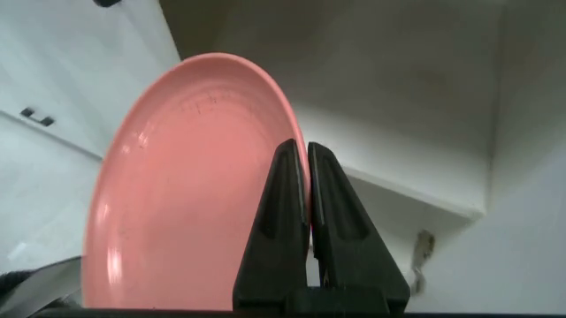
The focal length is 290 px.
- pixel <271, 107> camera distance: 14.1 cm
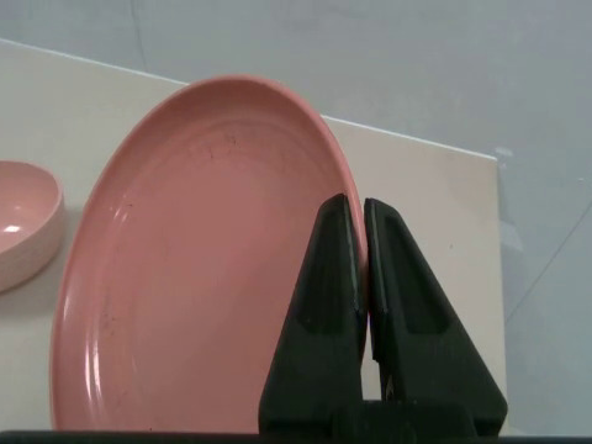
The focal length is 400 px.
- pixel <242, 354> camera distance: 15.4 cm
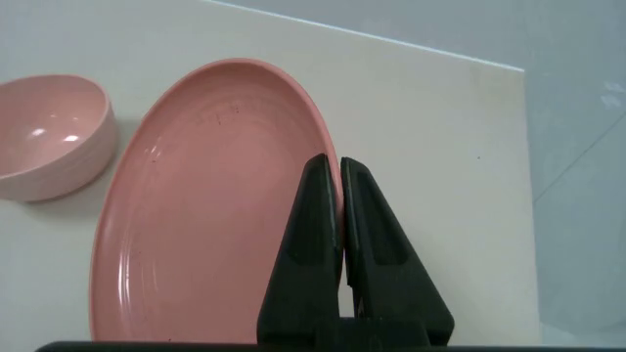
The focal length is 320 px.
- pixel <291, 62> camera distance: 51.6 cm
